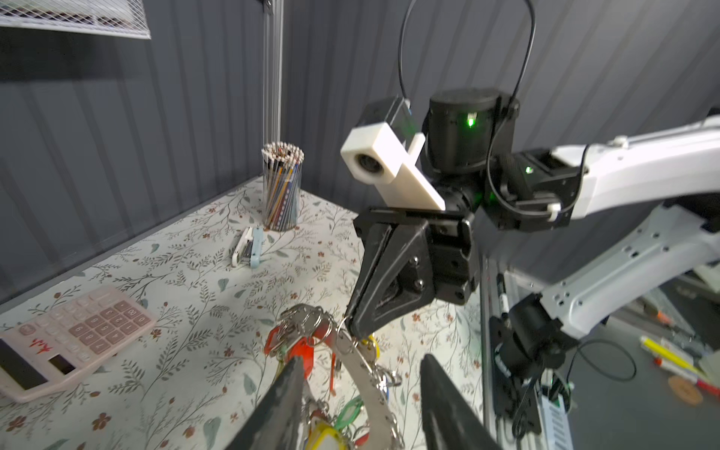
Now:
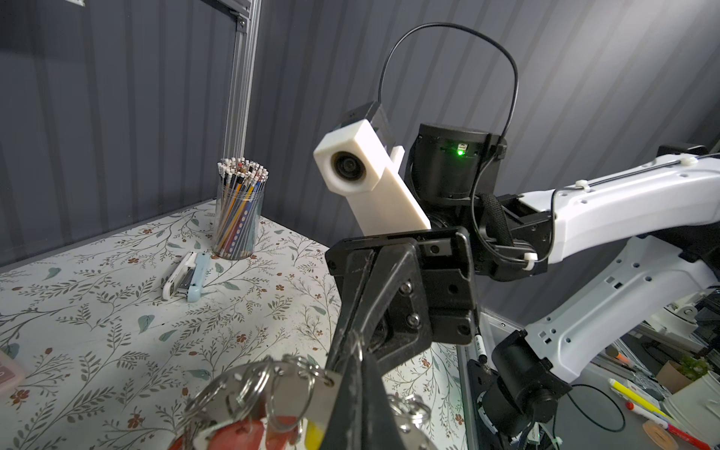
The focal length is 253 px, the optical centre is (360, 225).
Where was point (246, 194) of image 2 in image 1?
[286, 175]
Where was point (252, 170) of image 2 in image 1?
[290, 153]
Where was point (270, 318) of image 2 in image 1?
[315, 280]
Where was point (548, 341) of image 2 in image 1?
[561, 303]
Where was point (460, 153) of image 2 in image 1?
moved
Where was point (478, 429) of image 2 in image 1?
[493, 372]
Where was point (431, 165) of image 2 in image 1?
moved
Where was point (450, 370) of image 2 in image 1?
[472, 324]
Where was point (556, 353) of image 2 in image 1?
[567, 314]
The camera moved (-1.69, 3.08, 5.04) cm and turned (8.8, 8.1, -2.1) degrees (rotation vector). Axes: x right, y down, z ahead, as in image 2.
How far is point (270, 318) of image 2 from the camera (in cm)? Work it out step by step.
Match in image 1: (315, 280)
Lens distortion: small
Corrected for the turn = (315, 280) rotated by (-8.8, -8.1, 2.1) degrees = (271, 323)
Disparity in y = 323 - 318 = 5 px, too small to triangulate
Estimated depth ≈ 44.4 cm
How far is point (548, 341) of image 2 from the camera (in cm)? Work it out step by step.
Match in image 1: (561, 303)
Lens distortion: small, but non-square pixels can throw off triangulation
Estimated depth ≈ 35.2 cm
